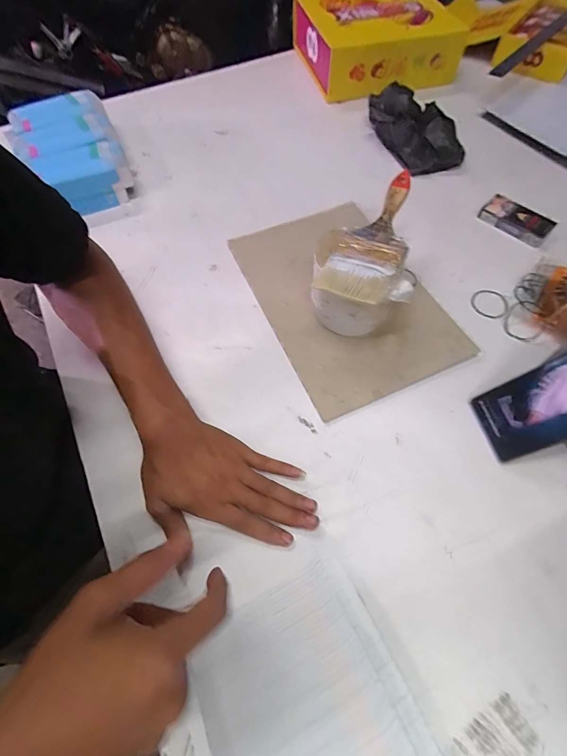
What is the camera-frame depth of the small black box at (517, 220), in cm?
54.3
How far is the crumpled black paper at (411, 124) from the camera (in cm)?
62.6
